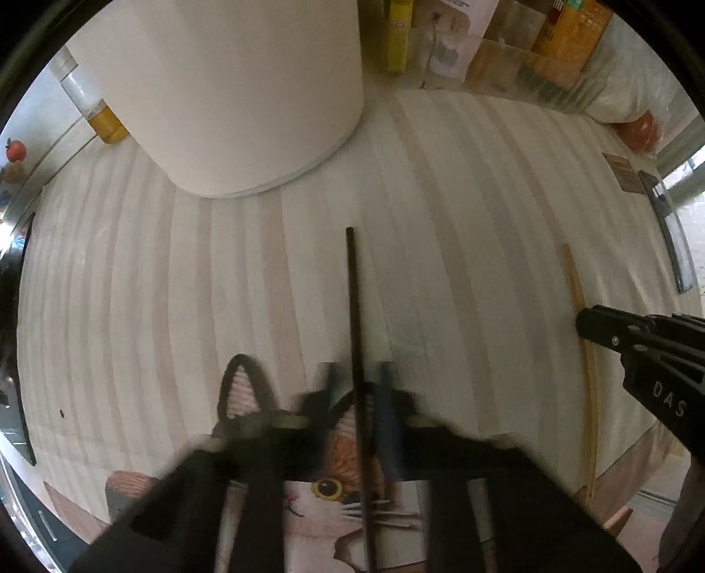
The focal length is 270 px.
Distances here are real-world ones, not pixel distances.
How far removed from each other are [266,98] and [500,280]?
0.150 metres

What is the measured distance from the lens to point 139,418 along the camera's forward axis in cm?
12.3

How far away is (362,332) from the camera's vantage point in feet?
0.440

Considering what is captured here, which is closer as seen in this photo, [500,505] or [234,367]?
[500,505]

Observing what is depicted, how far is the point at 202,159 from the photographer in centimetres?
10.5

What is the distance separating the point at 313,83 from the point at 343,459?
0.187 m

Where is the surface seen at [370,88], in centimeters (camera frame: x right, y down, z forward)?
(1.3, -16.7, 16.6)

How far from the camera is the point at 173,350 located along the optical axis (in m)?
0.133

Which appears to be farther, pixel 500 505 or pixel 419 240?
pixel 419 240

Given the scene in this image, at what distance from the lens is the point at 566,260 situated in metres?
0.136

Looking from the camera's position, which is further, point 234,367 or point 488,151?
point 488,151

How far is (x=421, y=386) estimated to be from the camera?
127mm

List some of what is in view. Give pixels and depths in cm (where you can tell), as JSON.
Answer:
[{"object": "large white container", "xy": [247, 88], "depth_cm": 7.8}, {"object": "cat-face mat", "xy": [317, 489], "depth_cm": 11.7}, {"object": "oil bottle", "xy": [104, 119]}, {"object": "black chopstick", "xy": [353, 287], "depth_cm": 13.8}, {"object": "wooden chopstick", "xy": [575, 282], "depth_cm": 13.4}]

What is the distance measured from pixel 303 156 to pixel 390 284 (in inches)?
3.43

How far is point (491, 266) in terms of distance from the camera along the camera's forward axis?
0.448ft

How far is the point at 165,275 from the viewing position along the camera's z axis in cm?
14.1

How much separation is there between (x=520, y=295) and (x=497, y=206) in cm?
5.7

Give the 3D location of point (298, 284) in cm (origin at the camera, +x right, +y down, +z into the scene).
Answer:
(-2.9, -0.8, 13.9)
